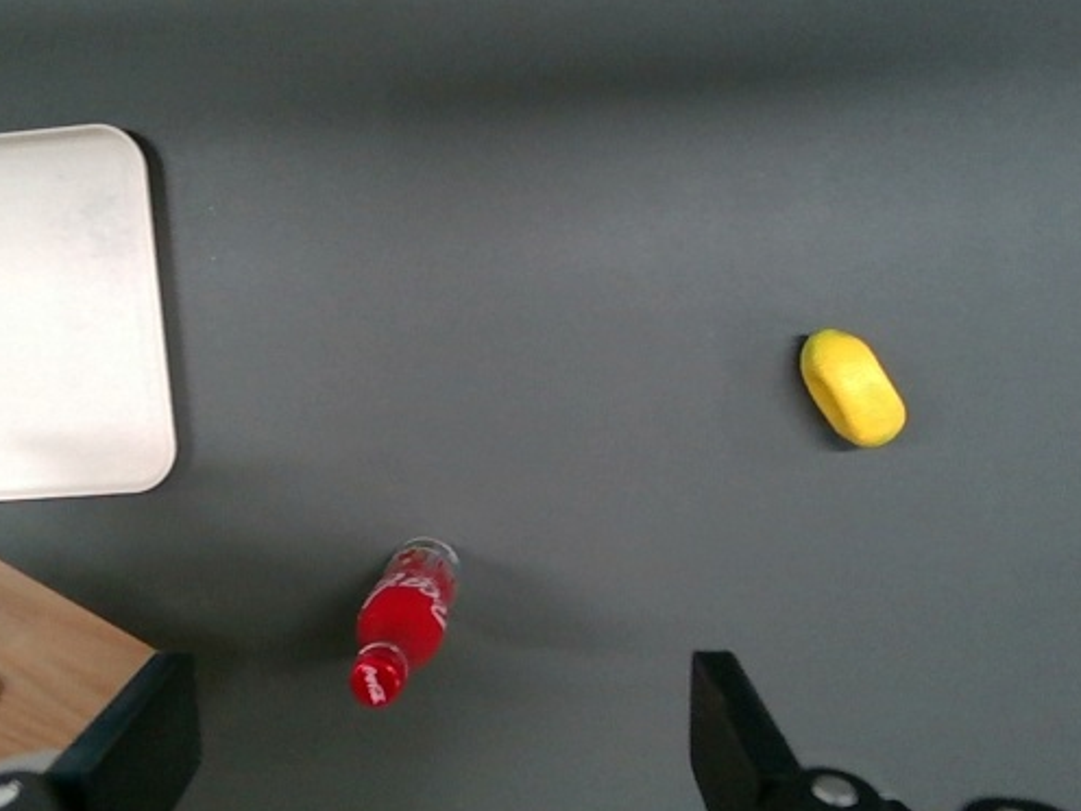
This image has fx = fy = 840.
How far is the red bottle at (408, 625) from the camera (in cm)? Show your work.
Physical size ≈ 5.1 cm
Opposite edges: (364, 603), (440, 641)
Size in the image = √((440 - 364)² + (641 - 603)²) = 85 px
Distance from the camera = focal length · physical size / size in the image = 840 · 5.1 / 85 = 50.4 cm
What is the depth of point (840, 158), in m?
0.58
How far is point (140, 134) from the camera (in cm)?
60.9
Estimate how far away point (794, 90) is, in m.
0.58
